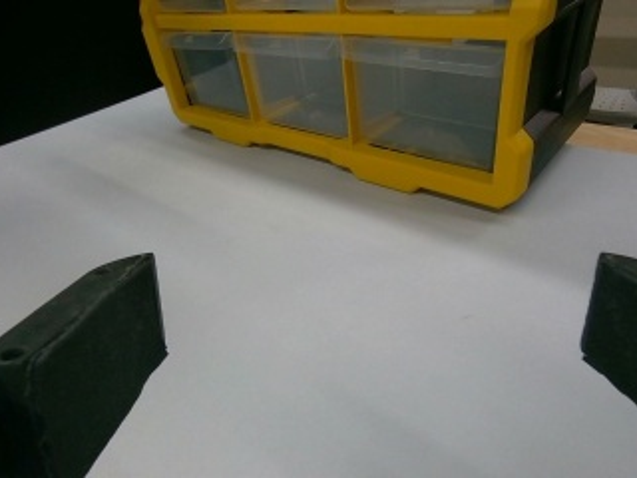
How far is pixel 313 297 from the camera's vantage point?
0.794ft

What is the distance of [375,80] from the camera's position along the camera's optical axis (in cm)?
30.4

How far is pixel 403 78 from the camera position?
28.8cm

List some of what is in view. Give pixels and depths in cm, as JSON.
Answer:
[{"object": "organiser", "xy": [359, 90], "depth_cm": 31.8}]

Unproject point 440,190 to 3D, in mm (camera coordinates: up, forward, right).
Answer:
(33, 294, 84)

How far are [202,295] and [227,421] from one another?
9.0cm

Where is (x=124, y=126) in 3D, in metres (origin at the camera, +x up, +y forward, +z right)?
(0.143, 0.556, -0.246)

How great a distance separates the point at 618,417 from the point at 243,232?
0.235 meters

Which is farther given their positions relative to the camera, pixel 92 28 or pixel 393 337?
pixel 92 28

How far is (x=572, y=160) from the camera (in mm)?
324

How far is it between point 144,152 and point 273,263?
0.274 meters

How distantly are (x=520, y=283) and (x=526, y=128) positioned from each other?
3.98 inches

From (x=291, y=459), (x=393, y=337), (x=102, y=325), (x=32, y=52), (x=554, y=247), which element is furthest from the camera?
(x=32, y=52)

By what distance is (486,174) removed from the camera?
10.82 inches

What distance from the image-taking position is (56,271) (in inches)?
11.88

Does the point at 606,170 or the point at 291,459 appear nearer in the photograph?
the point at 291,459

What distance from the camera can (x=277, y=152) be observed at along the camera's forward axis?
416 mm

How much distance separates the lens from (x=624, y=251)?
235 millimetres
